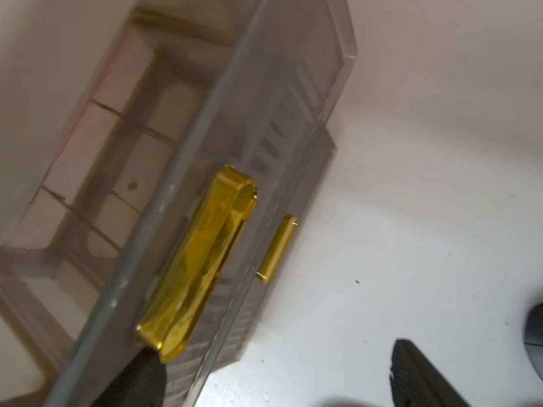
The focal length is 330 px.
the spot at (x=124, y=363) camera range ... 11.7 cm
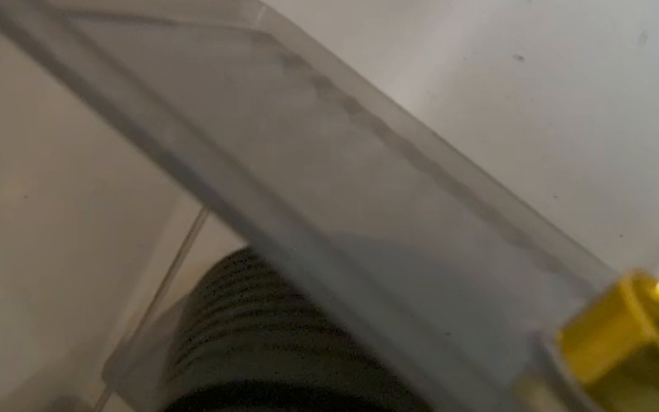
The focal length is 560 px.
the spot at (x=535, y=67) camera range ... 16.9 cm
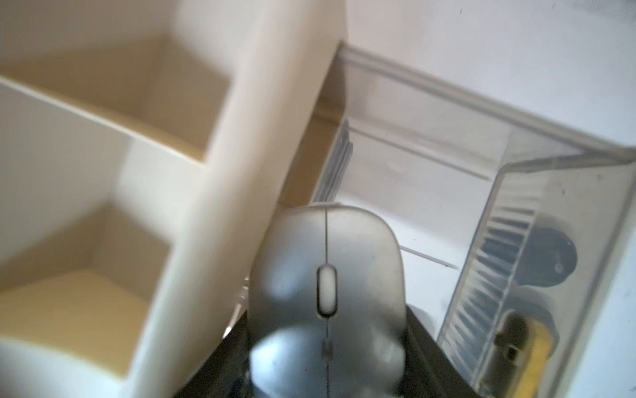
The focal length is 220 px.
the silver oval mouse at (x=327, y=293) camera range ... 8.1 cm
